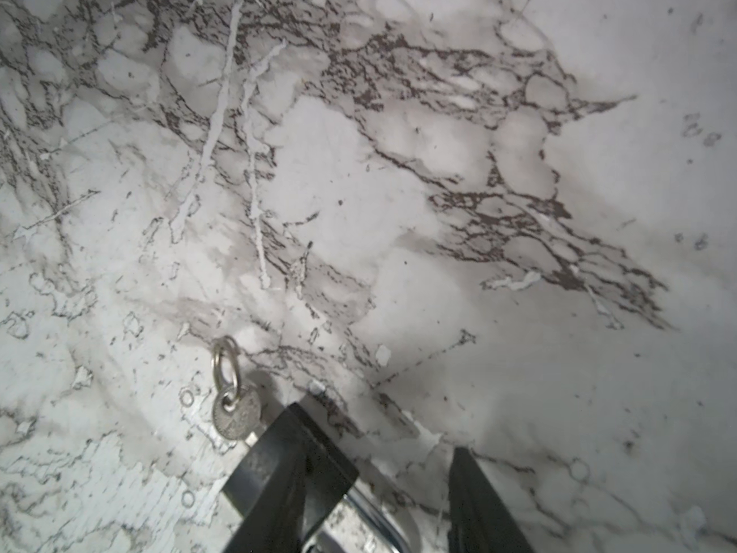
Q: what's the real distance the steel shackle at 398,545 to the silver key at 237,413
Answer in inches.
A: Looks like 2.4 in.
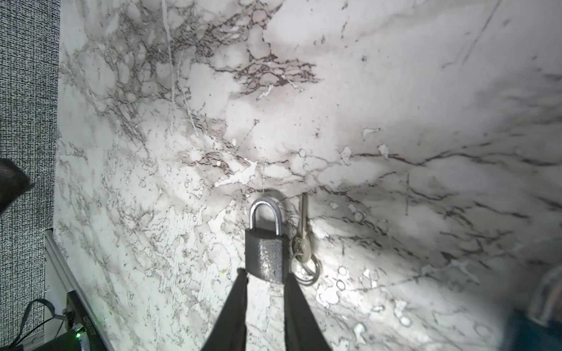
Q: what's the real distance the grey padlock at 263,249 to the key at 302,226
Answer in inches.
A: Looks like 1.2 in.
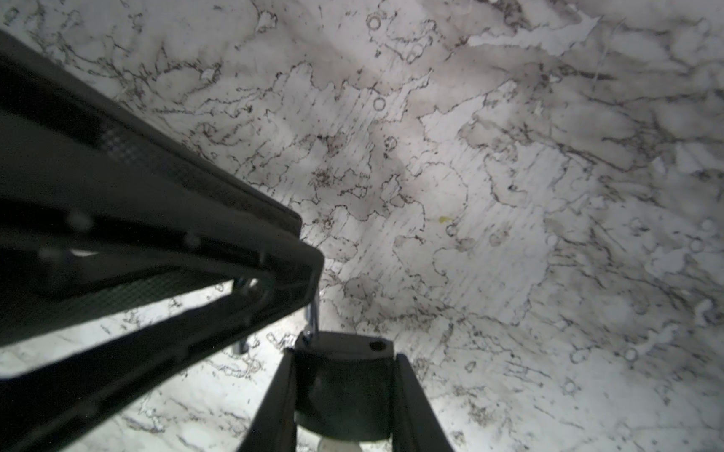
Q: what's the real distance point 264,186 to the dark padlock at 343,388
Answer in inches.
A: Looks like 3.2 in.
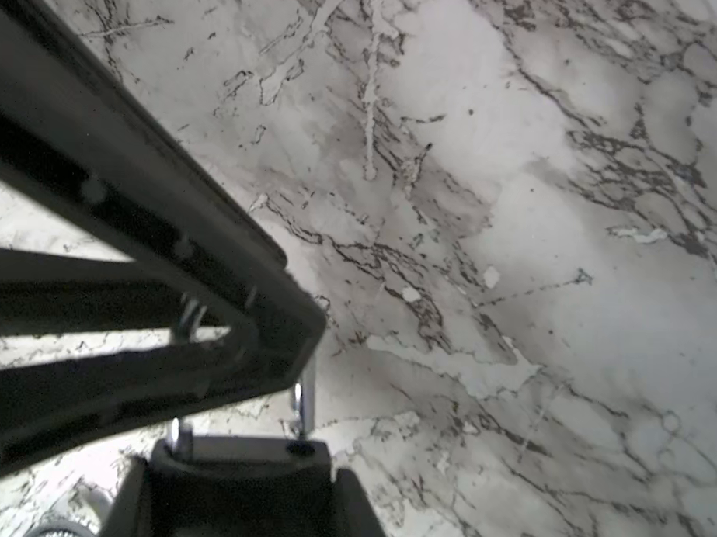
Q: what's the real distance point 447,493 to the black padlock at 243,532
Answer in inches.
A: Looks like 3.5 in.
